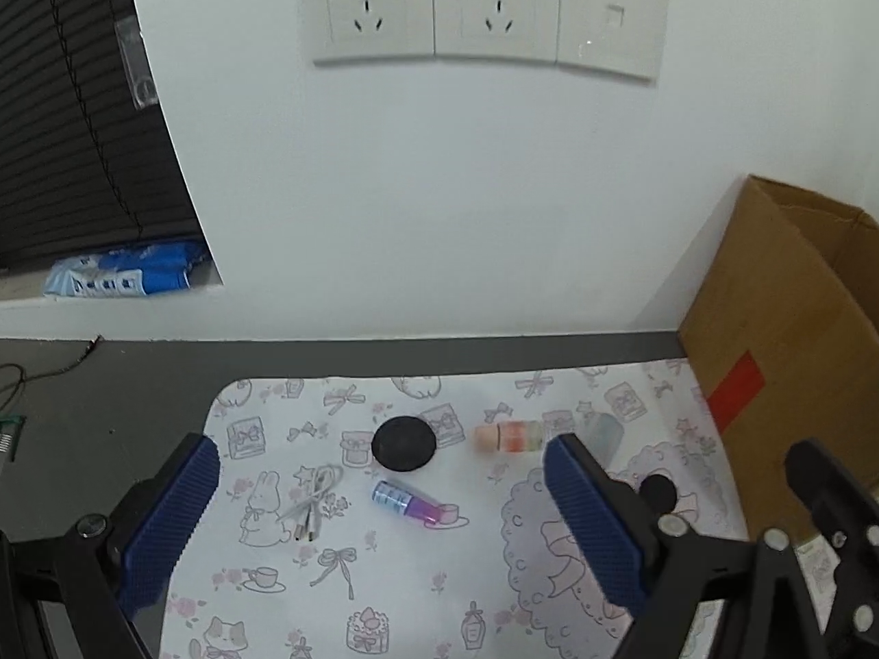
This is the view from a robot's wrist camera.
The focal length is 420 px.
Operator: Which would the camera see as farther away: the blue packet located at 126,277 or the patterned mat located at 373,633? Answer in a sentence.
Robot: Checking the blue packet located at 126,277 against the patterned mat located at 373,633, the farther from the camera turns out to be the blue packet.
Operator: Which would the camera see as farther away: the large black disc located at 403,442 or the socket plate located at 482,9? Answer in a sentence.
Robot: Checking the large black disc located at 403,442 against the socket plate located at 482,9, the farther from the camera turns out to be the large black disc.
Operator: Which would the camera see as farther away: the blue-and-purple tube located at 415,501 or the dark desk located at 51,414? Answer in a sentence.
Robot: Checking the blue-and-purple tube located at 415,501 against the dark desk located at 51,414, the farther from the camera turns out to be the dark desk.
